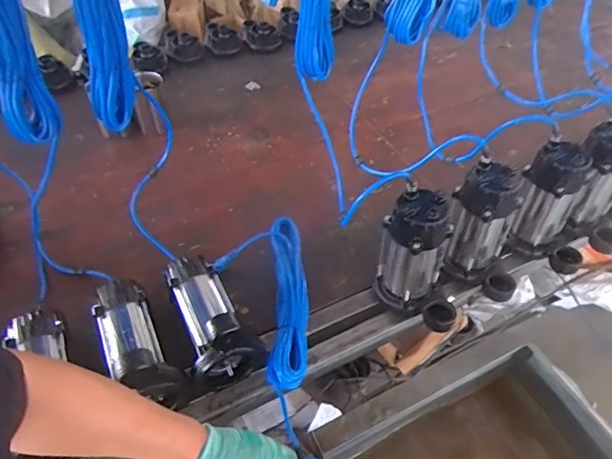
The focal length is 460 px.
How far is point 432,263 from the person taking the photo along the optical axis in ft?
2.707

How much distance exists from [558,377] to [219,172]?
2.687 feet

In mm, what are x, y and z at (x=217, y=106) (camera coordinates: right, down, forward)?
(-245, -341, 1283)

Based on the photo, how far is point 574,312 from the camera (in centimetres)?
164.5

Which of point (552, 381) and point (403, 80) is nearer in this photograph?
point (552, 381)

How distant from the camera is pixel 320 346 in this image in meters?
0.821

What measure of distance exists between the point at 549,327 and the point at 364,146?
99.8cm

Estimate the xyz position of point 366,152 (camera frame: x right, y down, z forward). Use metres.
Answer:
(0.156, -0.199, 1.193)

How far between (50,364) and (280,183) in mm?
690

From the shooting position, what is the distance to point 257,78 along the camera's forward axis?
1356 millimetres

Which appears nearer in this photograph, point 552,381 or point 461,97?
point 552,381

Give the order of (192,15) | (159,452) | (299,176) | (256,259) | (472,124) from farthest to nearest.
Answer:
(192,15) → (472,124) → (299,176) → (256,259) → (159,452)

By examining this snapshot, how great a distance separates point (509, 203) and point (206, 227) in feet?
1.979

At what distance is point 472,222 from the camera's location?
2.836 ft

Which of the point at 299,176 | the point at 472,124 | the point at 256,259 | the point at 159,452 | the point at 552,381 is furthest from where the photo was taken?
the point at 472,124

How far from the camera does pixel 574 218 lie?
961mm

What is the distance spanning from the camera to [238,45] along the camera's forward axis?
57.93 inches

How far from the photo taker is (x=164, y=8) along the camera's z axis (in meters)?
2.438

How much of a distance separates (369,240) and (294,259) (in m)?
0.177

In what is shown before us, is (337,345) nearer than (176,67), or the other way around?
(337,345)

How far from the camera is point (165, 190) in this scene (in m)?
1.082

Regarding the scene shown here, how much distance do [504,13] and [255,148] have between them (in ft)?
2.009

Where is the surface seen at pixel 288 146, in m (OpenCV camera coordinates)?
(-0.044, -0.208, 1.164)
